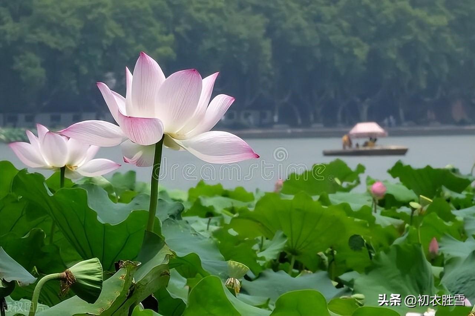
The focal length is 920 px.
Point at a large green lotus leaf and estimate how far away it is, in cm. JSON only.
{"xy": [85, 222], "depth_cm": 140.5}
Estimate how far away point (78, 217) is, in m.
1.410
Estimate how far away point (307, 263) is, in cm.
192.7
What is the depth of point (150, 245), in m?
1.190
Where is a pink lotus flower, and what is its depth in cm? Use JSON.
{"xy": [164, 117], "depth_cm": 120.1}
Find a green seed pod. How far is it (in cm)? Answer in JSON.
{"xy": [83, 280], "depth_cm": 110.9}
